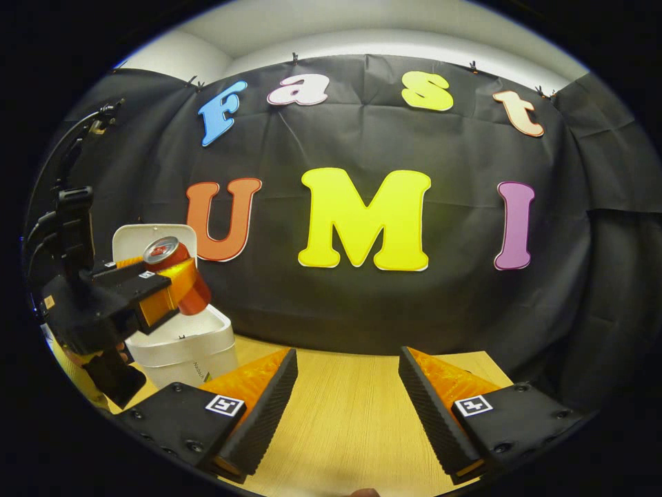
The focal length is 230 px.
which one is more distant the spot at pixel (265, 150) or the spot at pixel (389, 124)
spot at pixel (265, 150)
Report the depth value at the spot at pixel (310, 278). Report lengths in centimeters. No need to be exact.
65
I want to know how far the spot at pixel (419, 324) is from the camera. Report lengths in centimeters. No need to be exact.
63
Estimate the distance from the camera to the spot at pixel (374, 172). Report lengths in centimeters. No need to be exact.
61
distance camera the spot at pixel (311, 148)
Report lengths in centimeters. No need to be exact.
65
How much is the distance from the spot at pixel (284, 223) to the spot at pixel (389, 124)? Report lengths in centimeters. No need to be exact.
51
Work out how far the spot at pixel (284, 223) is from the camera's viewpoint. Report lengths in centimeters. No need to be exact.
67
